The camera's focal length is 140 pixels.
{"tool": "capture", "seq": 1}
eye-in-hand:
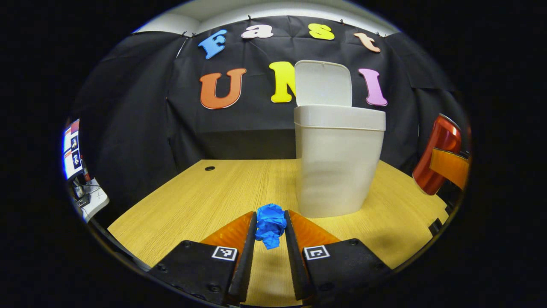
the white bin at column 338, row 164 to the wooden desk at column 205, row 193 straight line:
384 mm.
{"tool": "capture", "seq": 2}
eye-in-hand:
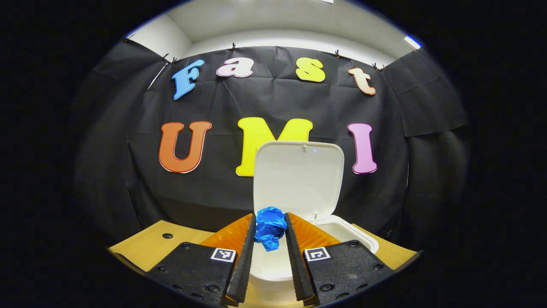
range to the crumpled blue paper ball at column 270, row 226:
116 mm.
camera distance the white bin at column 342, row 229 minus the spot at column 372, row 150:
-392 mm.
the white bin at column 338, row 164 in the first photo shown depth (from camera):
228 mm.
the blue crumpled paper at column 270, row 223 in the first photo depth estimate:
118 mm.
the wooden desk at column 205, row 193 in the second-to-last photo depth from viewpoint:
384 mm.
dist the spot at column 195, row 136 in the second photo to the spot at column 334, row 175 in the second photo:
582 mm.
